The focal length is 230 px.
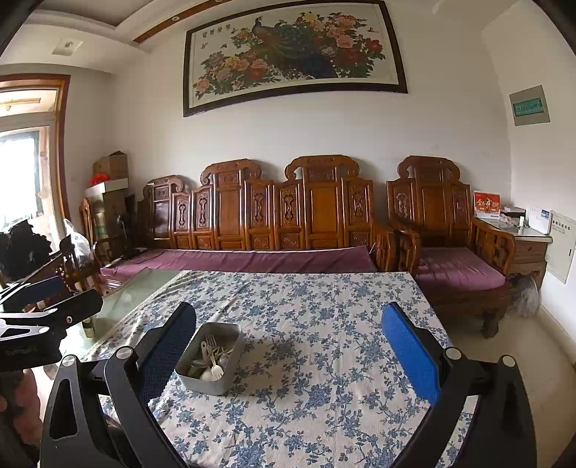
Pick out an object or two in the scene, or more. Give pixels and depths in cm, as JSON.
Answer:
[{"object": "utensils", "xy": [212, 357], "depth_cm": 48.8}, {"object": "tin", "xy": [201, 384], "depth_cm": 38.2}]

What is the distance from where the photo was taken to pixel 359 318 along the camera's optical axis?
0.634 meters

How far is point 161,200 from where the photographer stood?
1856 millimetres

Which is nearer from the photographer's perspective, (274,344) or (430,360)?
(430,360)

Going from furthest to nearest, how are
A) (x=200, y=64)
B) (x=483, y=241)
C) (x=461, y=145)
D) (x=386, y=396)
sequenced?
1. (x=200, y=64)
2. (x=461, y=145)
3. (x=483, y=241)
4. (x=386, y=396)

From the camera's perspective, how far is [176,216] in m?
1.827

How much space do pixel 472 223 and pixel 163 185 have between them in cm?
256.6

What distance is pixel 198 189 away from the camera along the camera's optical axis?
1766 millimetres

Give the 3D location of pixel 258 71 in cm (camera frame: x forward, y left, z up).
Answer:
(145.3, 22.9, 126.8)

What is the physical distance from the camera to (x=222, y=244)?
5.691ft

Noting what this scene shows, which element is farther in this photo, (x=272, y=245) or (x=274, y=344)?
(x=272, y=245)

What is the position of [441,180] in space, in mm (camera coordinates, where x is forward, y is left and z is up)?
(1359, -1107, 397)

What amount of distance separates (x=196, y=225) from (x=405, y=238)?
5.035 ft

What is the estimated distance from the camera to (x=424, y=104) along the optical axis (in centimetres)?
129.2

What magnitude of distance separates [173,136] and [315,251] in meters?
1.581

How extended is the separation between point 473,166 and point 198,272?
2.050 m

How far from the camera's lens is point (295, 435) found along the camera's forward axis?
0.295 m

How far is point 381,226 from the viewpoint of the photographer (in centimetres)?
119.0
